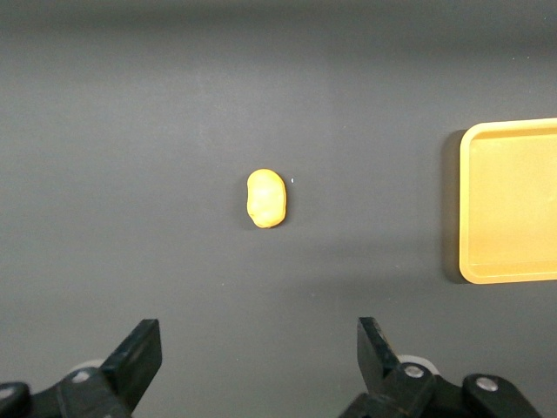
[request] Need depth of the spot at <395, 136> from the camera. [millimeters] A rough figure will do.
[reply] 557 mm from the camera.
[request] Depth to the spot at <489, 317>, please. [millimeters] A rough figure will do.
[reply] The camera is 595 mm from the spot at <489, 317>.
[request] Has the spot at <188, 401> got more than 2000 mm of space between it and the camera?
[reply] no
[request] Is it more than 790 mm from the camera to the spot at <53, 208>?
[reply] no
[request] Need depth of the spot at <336, 320> from the camera. [millimeters] A rough figure will do.
[reply] The spot at <336, 320> sits about 600 mm away.
